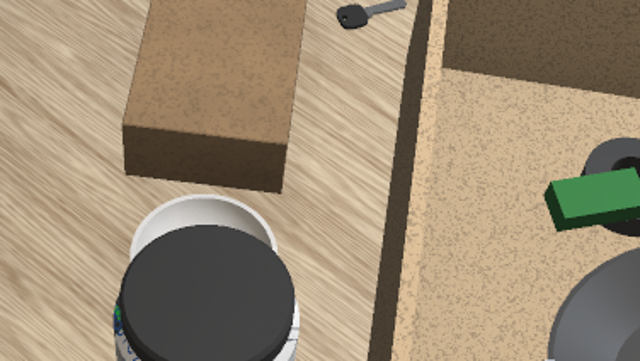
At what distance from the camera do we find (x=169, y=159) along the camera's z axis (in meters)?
0.742

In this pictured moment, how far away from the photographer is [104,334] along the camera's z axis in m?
0.691

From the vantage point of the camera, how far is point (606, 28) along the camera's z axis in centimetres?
78.5

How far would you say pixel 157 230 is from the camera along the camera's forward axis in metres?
0.723

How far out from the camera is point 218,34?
0.769 metres

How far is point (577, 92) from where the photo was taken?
83.0cm

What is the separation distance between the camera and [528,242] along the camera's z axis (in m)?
0.752
